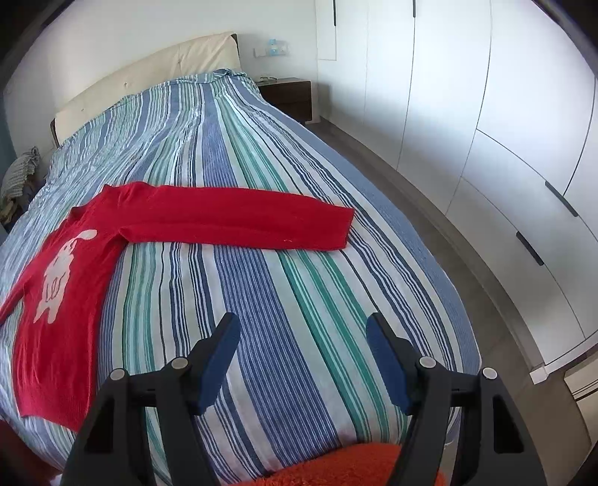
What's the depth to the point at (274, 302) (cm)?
I'd say 21.1 centimeters.
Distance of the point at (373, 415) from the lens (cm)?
14.5 centimeters or so.
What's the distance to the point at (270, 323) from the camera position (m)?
Depth: 0.197 meters.
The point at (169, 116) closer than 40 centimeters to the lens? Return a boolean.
False
